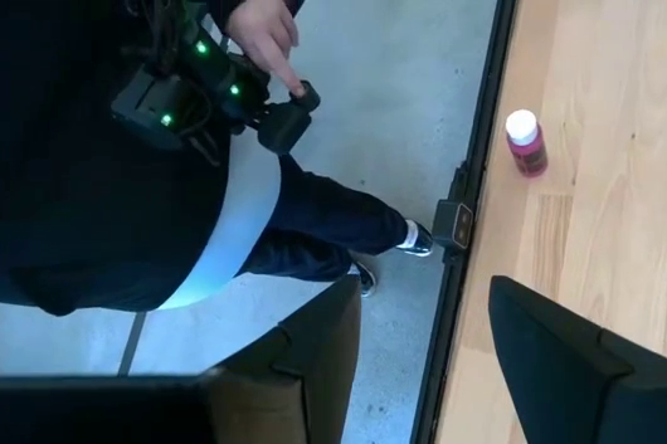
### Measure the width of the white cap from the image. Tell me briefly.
Something like 1.1 inches.

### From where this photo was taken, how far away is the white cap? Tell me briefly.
14.7 inches.

